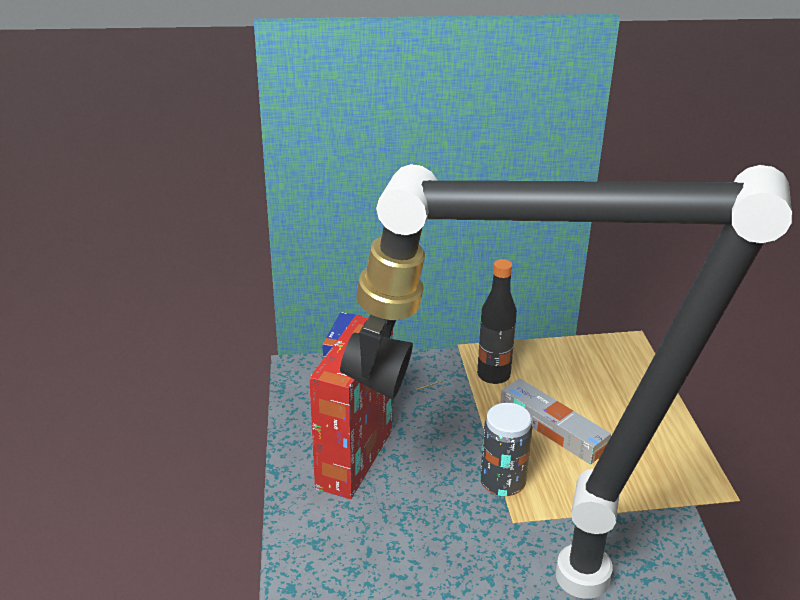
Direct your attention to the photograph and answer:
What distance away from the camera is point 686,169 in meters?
4.357

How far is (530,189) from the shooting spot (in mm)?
1065

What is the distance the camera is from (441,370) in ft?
5.822

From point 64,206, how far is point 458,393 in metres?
2.776

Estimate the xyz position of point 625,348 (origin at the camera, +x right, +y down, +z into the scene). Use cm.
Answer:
(41.9, 9.0, 183.3)

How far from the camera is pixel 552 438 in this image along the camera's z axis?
5.317ft

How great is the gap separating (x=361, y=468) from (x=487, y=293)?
2.456ft

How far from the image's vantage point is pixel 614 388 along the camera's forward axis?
173.7cm

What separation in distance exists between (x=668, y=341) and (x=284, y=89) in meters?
1.014

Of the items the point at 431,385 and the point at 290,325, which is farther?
the point at 290,325

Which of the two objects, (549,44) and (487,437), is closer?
(487,437)

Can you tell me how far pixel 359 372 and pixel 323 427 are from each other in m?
0.226

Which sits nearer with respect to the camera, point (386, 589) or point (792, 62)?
point (386, 589)

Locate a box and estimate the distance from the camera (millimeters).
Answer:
(558, 421), 1604 millimeters

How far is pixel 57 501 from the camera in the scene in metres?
2.675

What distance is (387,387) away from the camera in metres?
1.243

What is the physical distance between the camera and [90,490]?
2711 millimetres

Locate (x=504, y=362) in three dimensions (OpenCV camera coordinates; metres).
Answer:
(0.182, 0.109, 1.720)
